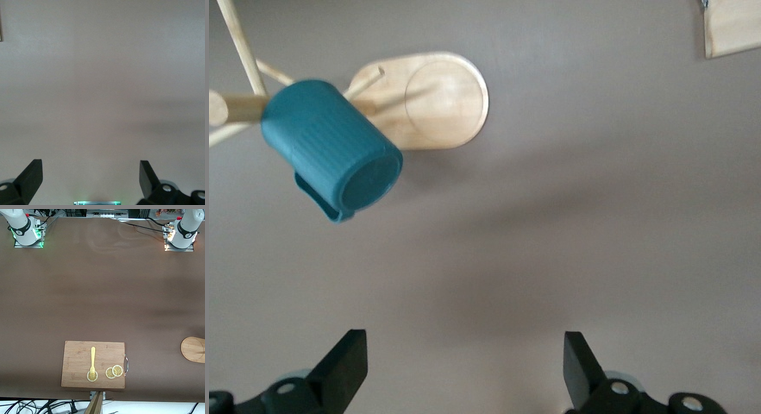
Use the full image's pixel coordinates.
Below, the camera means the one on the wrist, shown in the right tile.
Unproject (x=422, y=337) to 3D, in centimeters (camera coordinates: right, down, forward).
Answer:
(-12.4, 24.3, 64.3)

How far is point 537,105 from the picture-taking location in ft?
1.635

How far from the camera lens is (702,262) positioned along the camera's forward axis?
55.8cm

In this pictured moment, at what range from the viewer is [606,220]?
547 mm

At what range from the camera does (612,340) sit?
2.024ft

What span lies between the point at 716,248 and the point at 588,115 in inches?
12.25

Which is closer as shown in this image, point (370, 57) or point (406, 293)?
point (370, 57)

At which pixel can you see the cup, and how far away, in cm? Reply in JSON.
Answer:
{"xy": [330, 148], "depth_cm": 26.4}

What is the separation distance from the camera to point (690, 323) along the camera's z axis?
59.5 cm

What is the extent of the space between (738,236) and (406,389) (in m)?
0.678

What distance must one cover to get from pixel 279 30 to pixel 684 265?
74.0 centimetres

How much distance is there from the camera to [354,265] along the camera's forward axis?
1.982 feet

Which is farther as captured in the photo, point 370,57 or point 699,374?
point 699,374

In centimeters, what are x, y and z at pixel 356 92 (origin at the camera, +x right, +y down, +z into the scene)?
(-15.1, -13.7, 38.2)

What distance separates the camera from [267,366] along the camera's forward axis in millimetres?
692

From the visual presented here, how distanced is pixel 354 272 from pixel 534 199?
13.76 inches

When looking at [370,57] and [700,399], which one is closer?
[700,399]

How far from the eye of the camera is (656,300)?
1.923 ft
